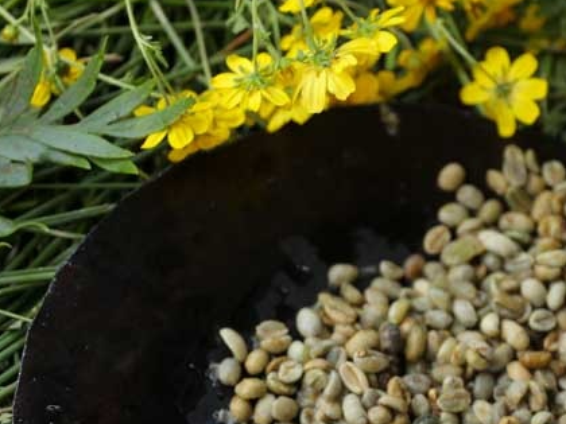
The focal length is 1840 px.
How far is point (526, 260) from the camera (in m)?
0.54
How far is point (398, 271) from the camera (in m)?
0.54
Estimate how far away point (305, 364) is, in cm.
52.0
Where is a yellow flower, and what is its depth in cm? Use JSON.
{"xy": [194, 124], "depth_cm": 50.1}
